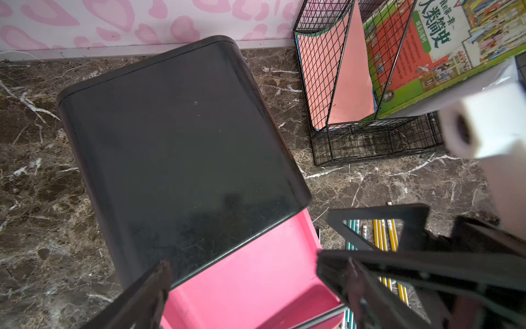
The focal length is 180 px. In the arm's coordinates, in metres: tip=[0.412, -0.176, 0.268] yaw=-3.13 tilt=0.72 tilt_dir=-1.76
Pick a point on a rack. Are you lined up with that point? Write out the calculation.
Rack: pixel (371, 138)
Going straight down, the gripper lands at: (243, 245)
Gap right in the picture ≈ 0.301 m
Gap up in the picture ≈ 0.173 m
Picture right, in the arm's axes = (cos(yaw), sin(yaw)) = (cos(-3.13), sin(-3.13)) = (-1.000, -0.012)
Picture up, in the arm's axes = (-sin(yaw), cos(yaw)) = (0.012, -1.000)
Move = gap right × picture right + gap up × picture up = 0.301 × (-1.000, -0.012) + 0.173 × (0.012, -1.000) = (-0.299, -0.177) m
Target = tip + move = (0.412, -0.176) + (-0.299, -0.177) = (0.113, -0.353) m
Length of the move = √((-0.299)² + (-0.177)²) = 0.347 m
Lined up (within 0.02 m)? 0.347 ≥ 0.02, so no
